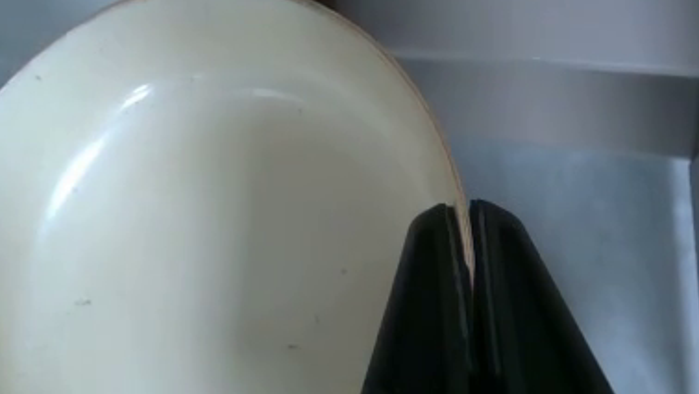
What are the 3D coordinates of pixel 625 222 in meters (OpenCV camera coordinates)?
(0.389, 0.036, 0.809)

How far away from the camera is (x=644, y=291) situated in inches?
31.32

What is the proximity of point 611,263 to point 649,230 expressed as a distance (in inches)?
2.76

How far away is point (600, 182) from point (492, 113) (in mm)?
180

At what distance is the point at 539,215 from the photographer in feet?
2.788

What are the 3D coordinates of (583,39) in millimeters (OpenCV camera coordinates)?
(204, -136, 513)

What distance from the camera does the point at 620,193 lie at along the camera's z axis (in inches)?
31.66

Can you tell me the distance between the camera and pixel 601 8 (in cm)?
51.2

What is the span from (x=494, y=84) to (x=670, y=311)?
1.295 feet

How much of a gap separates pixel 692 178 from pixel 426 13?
1.238 ft

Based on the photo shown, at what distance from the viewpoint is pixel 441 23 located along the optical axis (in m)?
0.565

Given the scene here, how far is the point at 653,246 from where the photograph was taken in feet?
2.606

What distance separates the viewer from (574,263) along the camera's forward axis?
2.751ft

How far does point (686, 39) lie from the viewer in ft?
1.574

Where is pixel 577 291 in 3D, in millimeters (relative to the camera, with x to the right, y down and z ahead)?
(327, 135, 827)

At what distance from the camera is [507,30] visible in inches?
21.31

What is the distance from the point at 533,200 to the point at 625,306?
198 mm
